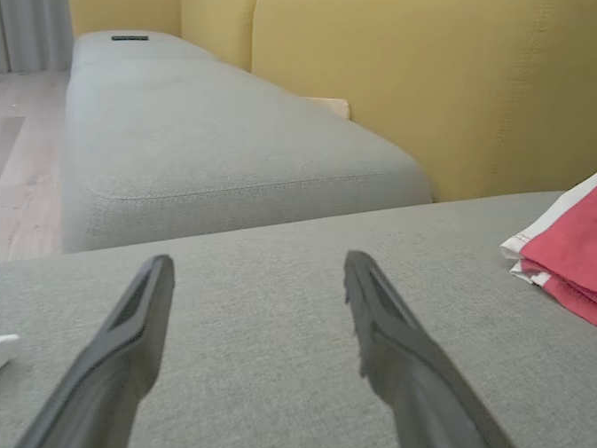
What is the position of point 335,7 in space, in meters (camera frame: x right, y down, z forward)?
(0.087, -0.513, 1.036)

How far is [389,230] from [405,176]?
334 millimetres

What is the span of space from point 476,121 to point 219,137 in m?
0.403

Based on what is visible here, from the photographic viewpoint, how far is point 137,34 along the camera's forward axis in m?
1.975

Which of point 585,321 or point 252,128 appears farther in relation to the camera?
point 252,128

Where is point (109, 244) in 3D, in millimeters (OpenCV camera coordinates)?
(-235, 25, 520)

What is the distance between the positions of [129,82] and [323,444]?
982 mm

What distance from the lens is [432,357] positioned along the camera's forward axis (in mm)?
75

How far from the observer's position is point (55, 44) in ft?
10.248

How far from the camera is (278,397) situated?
0.701 feet

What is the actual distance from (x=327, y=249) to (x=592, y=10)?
55.7cm

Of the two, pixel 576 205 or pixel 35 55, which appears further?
pixel 35 55

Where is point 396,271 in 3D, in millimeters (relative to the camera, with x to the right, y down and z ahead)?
(72, 35, 331)

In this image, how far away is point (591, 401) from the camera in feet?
0.768

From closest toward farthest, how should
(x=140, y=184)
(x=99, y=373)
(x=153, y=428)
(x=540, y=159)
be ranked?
1. (x=99, y=373)
2. (x=153, y=428)
3. (x=140, y=184)
4. (x=540, y=159)

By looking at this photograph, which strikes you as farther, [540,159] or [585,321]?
[540,159]

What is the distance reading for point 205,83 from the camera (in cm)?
101.0

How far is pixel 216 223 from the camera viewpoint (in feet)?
1.851

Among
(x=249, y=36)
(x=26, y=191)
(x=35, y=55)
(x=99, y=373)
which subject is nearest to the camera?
(x=99, y=373)

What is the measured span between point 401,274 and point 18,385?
9.96 inches

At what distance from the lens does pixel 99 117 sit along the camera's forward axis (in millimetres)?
756

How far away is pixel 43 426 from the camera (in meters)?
0.058

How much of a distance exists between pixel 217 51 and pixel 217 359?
1.879 meters
